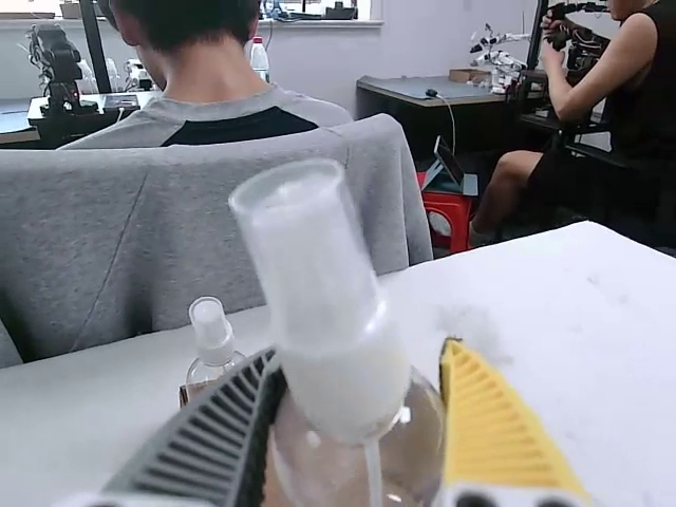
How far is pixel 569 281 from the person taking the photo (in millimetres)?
542

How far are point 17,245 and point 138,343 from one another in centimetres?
14.1

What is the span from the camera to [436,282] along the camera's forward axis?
0.554 metres

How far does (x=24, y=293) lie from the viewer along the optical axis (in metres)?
0.432

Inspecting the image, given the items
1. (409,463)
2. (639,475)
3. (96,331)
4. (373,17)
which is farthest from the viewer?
(373,17)

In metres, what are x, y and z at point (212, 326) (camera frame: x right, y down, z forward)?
(-0.071, 0.040, 0.272)

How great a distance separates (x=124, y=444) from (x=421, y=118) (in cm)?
205.0

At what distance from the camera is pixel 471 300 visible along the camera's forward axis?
1.713 feet

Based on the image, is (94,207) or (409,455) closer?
(409,455)

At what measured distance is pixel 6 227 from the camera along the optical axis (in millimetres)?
404

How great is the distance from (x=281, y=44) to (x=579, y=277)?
2.111 metres

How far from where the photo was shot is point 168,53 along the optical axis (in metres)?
0.498

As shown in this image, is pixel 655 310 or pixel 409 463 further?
pixel 655 310

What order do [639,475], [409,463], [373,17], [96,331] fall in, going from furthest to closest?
[373,17], [96,331], [639,475], [409,463]

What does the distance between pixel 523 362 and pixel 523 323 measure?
6.0 cm

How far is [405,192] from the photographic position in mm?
573

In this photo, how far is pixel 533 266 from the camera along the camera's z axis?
1.883ft

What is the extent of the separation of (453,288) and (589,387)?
0.575ft

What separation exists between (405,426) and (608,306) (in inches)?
18.92

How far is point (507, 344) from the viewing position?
1.498 feet

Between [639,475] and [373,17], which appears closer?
[639,475]

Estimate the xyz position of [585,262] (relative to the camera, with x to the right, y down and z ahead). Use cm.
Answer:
(29.8, 0.6, 57.5)

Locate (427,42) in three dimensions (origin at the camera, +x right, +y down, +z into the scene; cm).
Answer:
(48.0, -115.4, 257.4)
